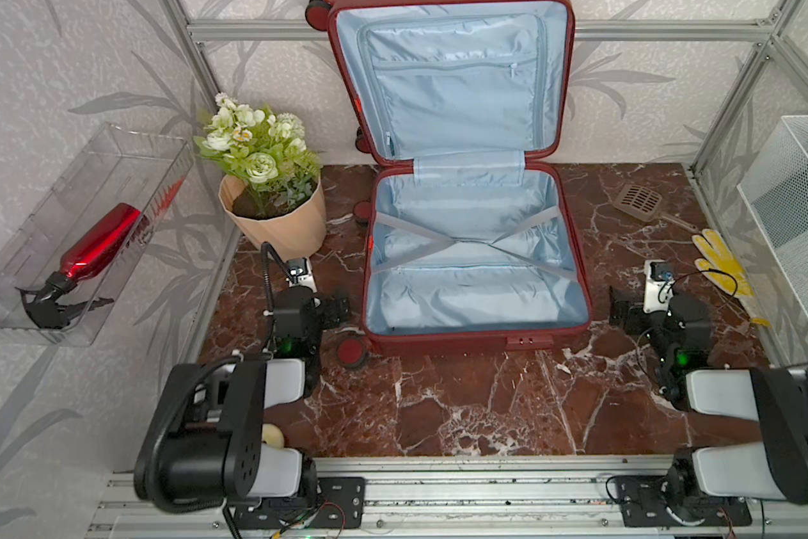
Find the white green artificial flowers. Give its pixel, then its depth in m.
(290, 171), 0.966 m
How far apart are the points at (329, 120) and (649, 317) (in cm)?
83.6
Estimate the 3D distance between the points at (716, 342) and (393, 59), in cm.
83.2
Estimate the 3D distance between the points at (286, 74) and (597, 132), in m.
0.76
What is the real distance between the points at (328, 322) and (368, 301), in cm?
8.1
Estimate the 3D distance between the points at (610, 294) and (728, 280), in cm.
33.4
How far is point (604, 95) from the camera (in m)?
1.12
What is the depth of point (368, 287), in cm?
89.1
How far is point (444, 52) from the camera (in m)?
0.86
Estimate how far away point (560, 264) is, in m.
0.99
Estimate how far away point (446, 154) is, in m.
1.08
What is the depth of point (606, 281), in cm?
101.7
